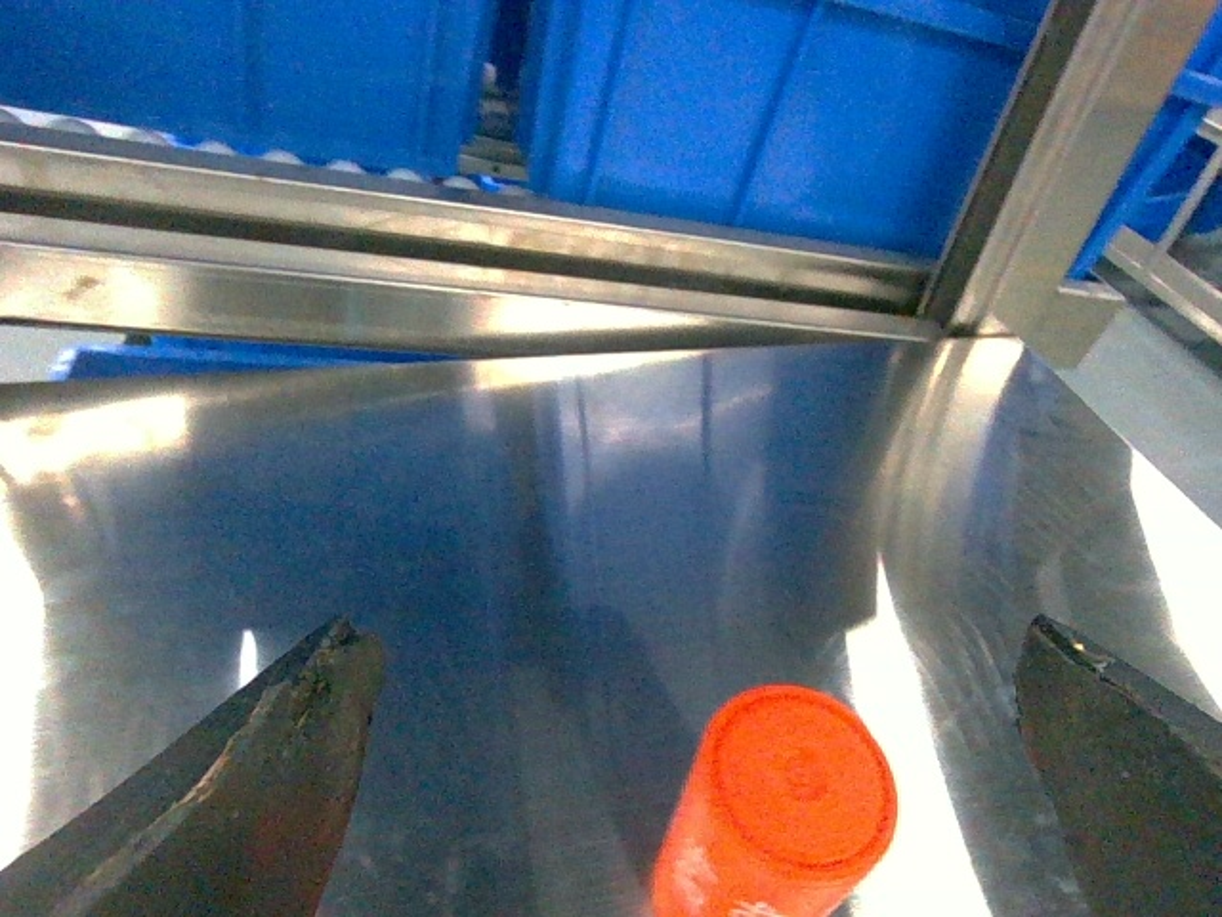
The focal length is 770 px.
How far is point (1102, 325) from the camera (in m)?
0.611
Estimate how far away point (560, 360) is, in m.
0.444
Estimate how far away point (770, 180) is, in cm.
49.7
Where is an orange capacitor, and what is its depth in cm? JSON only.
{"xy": [783, 822], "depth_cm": 17.0}
